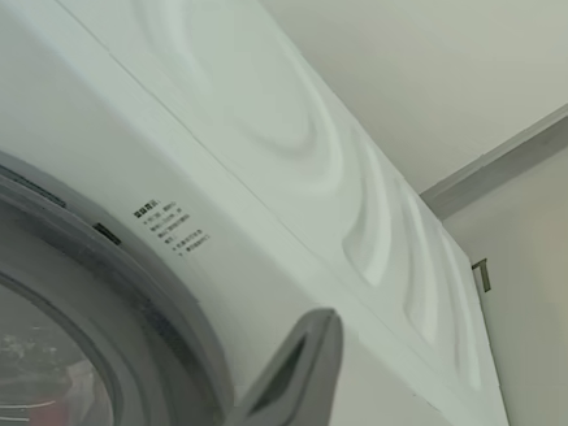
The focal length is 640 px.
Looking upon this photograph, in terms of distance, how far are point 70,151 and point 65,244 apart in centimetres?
6.1

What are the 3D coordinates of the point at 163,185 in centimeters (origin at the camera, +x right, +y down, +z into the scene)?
(-7.5, -1.7, 44.6)

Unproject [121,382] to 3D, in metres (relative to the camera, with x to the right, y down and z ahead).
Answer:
(-0.111, 0.119, 0.475)

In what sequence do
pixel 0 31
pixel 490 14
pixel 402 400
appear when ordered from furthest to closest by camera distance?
pixel 490 14, pixel 402 400, pixel 0 31

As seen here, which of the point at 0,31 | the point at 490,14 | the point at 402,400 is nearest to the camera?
the point at 0,31

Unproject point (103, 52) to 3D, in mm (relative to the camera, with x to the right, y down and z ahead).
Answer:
(-109, -100, 446)

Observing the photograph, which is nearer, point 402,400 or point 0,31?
point 0,31

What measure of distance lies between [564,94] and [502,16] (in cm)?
15.3

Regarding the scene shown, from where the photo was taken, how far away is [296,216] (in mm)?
498

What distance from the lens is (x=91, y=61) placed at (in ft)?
1.431

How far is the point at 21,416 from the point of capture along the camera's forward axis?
0.536 m

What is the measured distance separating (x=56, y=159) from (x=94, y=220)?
0.148 feet

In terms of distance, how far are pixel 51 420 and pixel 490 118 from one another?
73.8 cm

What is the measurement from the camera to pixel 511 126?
0.976 meters

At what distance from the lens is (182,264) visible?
470 mm

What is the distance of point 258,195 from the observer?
0.473 m

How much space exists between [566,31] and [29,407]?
0.805 meters

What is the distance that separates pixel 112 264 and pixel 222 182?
8.7cm

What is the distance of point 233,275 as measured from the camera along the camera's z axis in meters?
0.471

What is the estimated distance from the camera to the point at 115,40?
0.462m

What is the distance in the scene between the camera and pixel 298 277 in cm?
46.4
